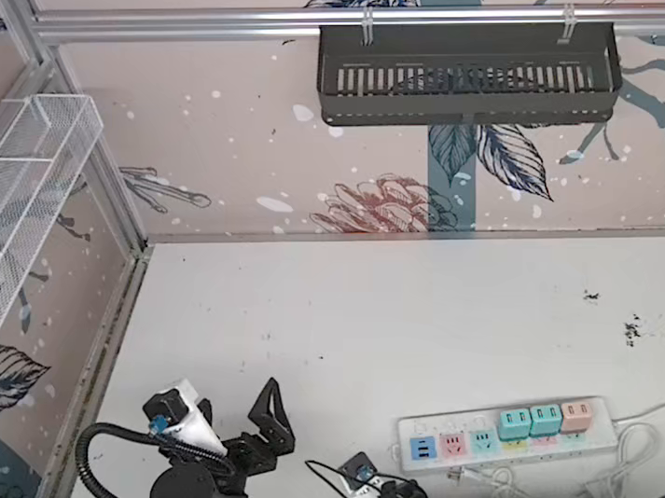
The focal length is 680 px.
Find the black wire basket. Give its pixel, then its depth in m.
(370, 76), 0.956 m
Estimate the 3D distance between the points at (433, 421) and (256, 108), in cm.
56.7
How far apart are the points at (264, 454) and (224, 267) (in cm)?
55.5
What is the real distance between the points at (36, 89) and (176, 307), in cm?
38.8
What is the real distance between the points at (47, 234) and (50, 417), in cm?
36.0
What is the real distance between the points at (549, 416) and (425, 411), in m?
0.184
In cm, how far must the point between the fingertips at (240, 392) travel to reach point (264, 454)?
10.7
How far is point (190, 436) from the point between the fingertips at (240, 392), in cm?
11.3
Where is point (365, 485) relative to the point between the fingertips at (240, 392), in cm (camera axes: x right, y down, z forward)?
15.8, 8.8, -8.6
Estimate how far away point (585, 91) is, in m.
0.941
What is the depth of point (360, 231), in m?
1.265
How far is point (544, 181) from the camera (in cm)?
120.6
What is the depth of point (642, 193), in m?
1.217
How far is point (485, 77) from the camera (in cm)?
107.8
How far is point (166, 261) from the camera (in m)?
1.219
